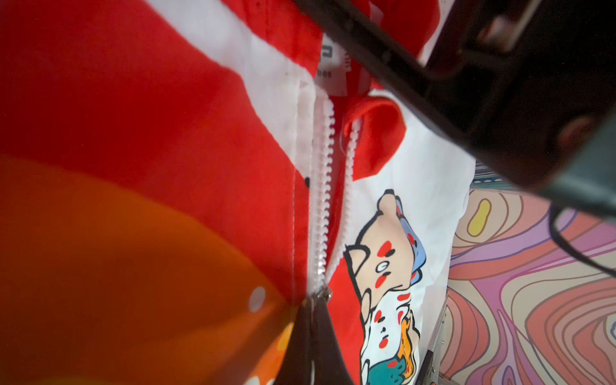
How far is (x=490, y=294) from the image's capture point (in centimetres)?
54.2

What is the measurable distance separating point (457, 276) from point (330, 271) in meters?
0.646

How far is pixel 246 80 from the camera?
60mm

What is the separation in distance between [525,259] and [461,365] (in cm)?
34.8

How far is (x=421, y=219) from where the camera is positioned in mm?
185

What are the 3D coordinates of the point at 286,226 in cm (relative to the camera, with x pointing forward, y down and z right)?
(9.1, 1.5, -0.9)

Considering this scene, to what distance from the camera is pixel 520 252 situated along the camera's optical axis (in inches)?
19.29

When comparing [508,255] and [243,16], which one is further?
[508,255]

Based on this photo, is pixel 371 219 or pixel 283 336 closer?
pixel 283 336

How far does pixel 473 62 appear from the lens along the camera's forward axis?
6.7 centimetres

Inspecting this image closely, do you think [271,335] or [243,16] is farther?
[271,335]

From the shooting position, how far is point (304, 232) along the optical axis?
97 mm

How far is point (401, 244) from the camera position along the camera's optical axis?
16.0 centimetres

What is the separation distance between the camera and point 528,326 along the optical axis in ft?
1.651

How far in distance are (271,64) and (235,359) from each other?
9.7cm

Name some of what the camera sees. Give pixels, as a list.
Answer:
- zipper slider [322, 295]

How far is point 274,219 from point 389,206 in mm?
90

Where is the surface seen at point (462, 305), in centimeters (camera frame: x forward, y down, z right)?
(58.9, 29.8, 42.2)
